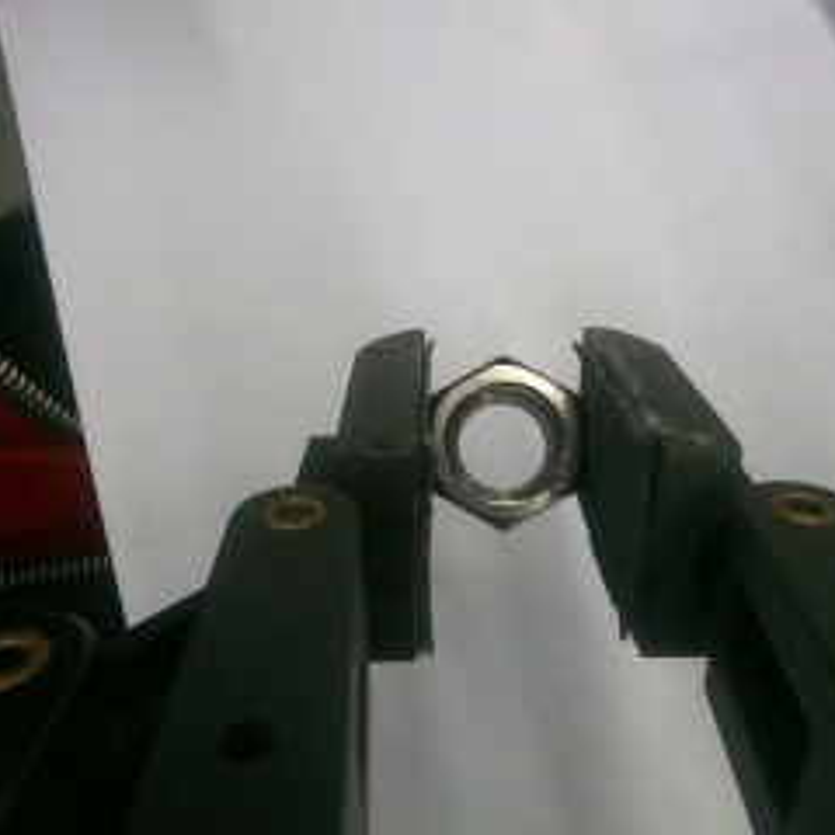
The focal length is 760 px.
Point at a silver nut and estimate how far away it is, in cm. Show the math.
Location: (506, 384)
Edge pixels: (506, 360), (506, 527)
Size in pixels = 527 - 360 = 167 px
Real size ≈ 2.1 cm
Depth = focal length · real size / size in pixels = 760 · 2.1 / 167 = 9.6 cm
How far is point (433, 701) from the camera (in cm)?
14.0
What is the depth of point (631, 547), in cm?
7.9
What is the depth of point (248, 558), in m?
0.07
